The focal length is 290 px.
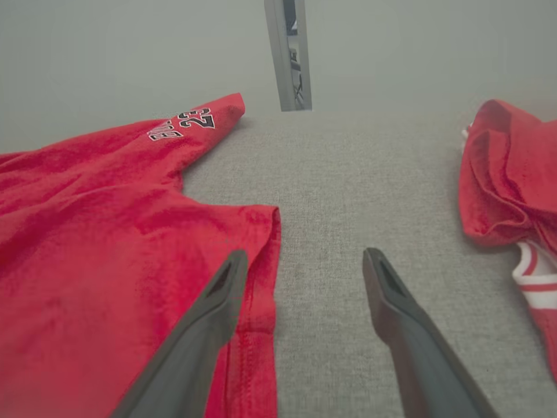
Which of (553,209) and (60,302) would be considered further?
(60,302)

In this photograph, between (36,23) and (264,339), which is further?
(36,23)

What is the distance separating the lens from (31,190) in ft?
0.80

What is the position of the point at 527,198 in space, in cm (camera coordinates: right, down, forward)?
(13.1, -0.6, 14.0)

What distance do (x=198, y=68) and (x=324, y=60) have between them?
0.26 meters

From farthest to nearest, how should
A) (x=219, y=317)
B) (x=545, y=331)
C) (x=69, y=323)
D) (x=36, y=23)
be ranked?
(x=36, y=23) > (x=69, y=323) > (x=545, y=331) > (x=219, y=317)

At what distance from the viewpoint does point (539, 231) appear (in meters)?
0.13

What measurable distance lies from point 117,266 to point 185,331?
114mm

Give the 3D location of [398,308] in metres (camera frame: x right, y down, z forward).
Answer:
(0.032, 0.027, 0.073)

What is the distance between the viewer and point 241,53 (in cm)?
59.2

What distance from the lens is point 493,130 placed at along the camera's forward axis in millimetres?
175

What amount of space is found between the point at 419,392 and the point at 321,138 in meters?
0.24

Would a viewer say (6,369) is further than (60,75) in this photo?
No

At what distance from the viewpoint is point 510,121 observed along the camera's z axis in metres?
0.17

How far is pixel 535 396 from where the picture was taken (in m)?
0.10

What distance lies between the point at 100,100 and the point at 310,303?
726 mm

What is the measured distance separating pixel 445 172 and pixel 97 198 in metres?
0.24

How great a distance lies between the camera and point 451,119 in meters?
0.26

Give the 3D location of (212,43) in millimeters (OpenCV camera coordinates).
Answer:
(-126, -317, 585)

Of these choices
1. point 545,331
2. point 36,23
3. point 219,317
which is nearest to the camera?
point 219,317

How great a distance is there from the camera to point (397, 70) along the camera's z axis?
1.908 ft

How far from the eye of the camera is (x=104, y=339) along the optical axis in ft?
0.44
